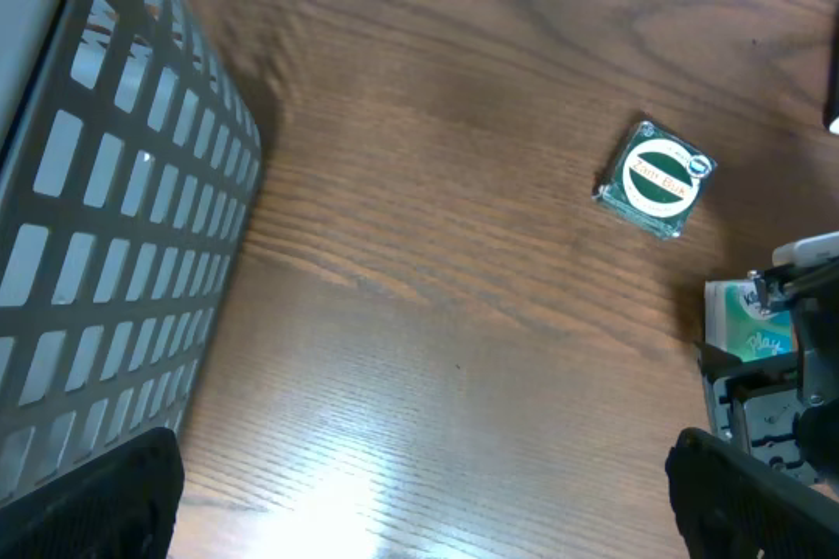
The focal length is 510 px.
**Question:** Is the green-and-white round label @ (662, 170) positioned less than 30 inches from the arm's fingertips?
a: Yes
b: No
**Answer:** a

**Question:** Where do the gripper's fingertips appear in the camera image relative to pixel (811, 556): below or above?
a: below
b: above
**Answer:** b

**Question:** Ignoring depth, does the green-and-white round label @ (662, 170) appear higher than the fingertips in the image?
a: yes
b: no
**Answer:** a

